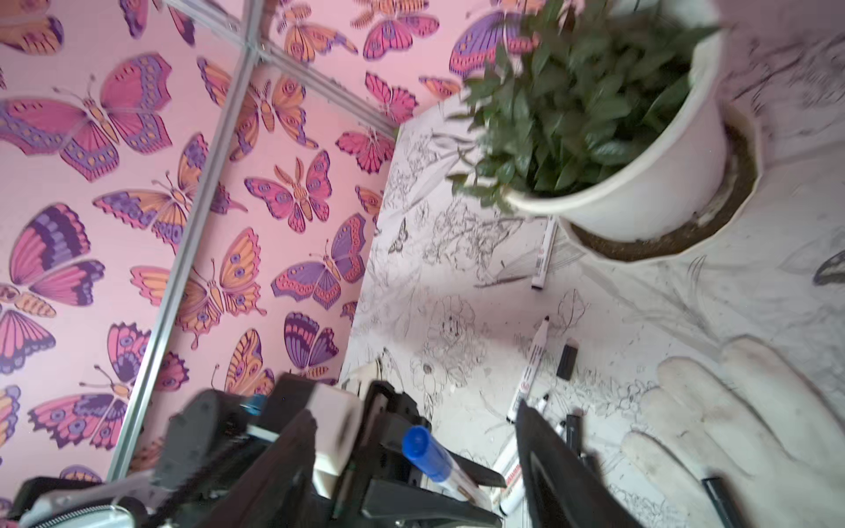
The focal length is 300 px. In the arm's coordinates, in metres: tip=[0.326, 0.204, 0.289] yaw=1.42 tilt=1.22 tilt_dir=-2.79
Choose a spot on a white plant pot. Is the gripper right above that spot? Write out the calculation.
White plant pot: at (647, 200)
Spot straight below the gripper: (680, 427)
Gap right in the image ≈ 0.052 m, after correcting for the viewing angle (in raw pixels, the point is left of the landing spot)
Gap up in the image ≈ 0.140 m
Image right, in the arm's axes = (cos(yaw), sin(yaw)) = (cos(1.42), sin(1.42)) = (0.150, 0.989)
Image up, in the arm's axes = (-sin(yaw), cos(yaw)) = (-0.989, 0.150)
Move = gap right · image right + gap up · image up = 0.052 · (0.150, 0.989) + 0.140 · (-0.989, 0.150) = (-0.131, 0.072) m
New position = tip + move = (0.326, 0.204) + (-0.131, 0.072) = (0.195, 0.276) m
Distance to move = √((-0.131)² + 0.072²) = 0.149 m
Lined up (within 0.02 m)? 0.149 ≥ 0.02, so no
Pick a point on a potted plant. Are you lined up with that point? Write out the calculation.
Potted plant: at (603, 138)
Spot straight below the gripper: (680, 427)
Gap right in the image ≈ 0.053 m, after correcting for the viewing angle (in raw pixels, the point is left of the landing spot)
Gap up in the image ≈ 0.157 m
Image right, in the arm's axes = (cos(yaw), sin(yaw)) = (cos(1.42), sin(1.42)) = (0.150, 0.989)
Image up, in the arm's axes = (-sin(yaw), cos(yaw)) = (-0.989, 0.150)
Move = gap right · image right + gap up · image up = 0.053 · (0.150, 0.989) + 0.157 · (-0.989, 0.150) = (-0.147, 0.076) m
New position = tip + move = (0.326, 0.204) + (-0.147, 0.076) = (0.179, 0.280) m
Distance to move = √((-0.147)² + 0.076²) = 0.165 m
Lined up (within 0.02 m)? 0.165 ≥ 0.02, so no
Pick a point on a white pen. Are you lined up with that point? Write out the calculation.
White pen: at (538, 345)
Spot straight below the gripper: (680, 427)
Gap right in the image ≈ -0.104 m
Gap up in the image ≈ 0.080 m
Image right, in the arm's axes = (cos(yaw), sin(yaw)) = (cos(1.42), sin(1.42)) = (0.150, 0.989)
Image up, in the arm's axes = (-sin(yaw), cos(yaw)) = (-0.989, 0.150)
Move = gap right · image right + gap up · image up = -0.104 · (0.150, 0.989) + 0.080 · (-0.989, 0.150) = (-0.095, -0.091) m
New position = tip + move = (0.326, 0.204) + (-0.095, -0.091) = (0.231, 0.113) m
Distance to move = √((-0.095)² + (-0.091)²) = 0.132 m
Lined up (within 0.02 m)? 0.132 ≥ 0.02, so no
